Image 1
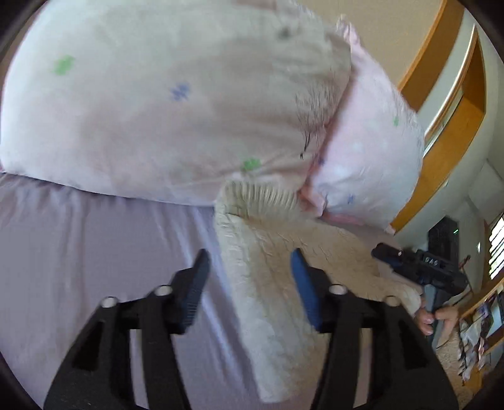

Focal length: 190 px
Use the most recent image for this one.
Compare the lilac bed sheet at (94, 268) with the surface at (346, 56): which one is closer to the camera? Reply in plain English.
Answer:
The lilac bed sheet at (94, 268) is closest.
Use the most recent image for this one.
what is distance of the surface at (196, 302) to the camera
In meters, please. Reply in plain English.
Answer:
Roughly 0.086 m from the viewpoint.
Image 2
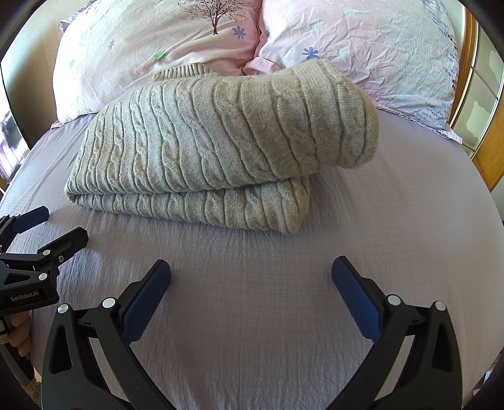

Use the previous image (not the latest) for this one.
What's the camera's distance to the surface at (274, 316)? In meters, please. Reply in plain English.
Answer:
Depth: 0.128 m.
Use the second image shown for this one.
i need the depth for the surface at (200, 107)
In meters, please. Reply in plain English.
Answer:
0.088 m or so.
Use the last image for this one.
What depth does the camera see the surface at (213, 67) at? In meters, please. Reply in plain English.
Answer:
Its depth is about 0.236 m.
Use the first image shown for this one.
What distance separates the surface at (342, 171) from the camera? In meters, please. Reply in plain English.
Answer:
The depth is 0.303 m.
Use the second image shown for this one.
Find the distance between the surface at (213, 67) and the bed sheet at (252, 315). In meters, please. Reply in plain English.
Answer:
It comes to 0.312 m.
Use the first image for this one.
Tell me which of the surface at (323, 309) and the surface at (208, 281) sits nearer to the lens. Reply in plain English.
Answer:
The surface at (323, 309) is the nearer one.
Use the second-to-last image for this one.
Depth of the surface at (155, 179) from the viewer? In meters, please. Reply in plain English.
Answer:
The surface at (155, 179) sits about 0.176 m away.
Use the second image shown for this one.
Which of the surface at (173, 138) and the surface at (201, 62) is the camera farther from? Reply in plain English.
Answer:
The surface at (201, 62) is further away.
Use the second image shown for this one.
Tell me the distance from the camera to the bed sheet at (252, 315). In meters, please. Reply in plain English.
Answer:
Estimated at 0.096 m.
